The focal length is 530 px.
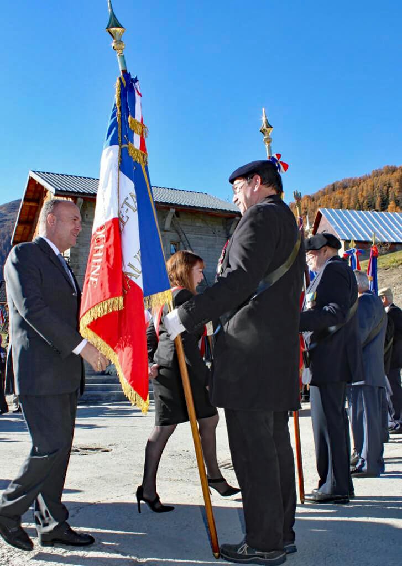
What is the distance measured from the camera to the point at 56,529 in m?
2.91

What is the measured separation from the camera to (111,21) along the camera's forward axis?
370 centimetres

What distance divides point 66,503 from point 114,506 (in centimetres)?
35

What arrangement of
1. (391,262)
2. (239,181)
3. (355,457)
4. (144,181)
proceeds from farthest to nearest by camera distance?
1. (391,262)
2. (355,457)
3. (144,181)
4. (239,181)

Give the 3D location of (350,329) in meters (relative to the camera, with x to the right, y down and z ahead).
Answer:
(1.16, 0.36, 4.11)

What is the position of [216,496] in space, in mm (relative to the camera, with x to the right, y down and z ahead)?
(115, 1594, 3951)

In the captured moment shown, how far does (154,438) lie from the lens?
12.2 ft

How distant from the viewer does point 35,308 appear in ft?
9.59

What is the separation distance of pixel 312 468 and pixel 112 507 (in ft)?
6.85

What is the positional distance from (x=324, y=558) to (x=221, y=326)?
1293 mm

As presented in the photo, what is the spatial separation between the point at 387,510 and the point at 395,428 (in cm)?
411

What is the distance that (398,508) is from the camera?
357cm

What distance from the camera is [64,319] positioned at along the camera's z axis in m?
3.23

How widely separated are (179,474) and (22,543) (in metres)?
2.11

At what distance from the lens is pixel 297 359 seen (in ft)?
9.47

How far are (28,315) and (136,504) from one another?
1.68m

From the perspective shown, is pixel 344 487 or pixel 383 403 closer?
pixel 344 487

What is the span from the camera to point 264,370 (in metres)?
2.73

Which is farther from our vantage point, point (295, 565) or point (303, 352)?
point (303, 352)

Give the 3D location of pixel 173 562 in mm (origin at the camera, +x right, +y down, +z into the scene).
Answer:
(-140, 1414, 2674)

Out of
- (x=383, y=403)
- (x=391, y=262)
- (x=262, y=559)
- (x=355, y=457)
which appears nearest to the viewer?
(x=262, y=559)

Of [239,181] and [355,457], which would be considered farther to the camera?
[355,457]

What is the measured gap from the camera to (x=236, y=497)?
3891mm
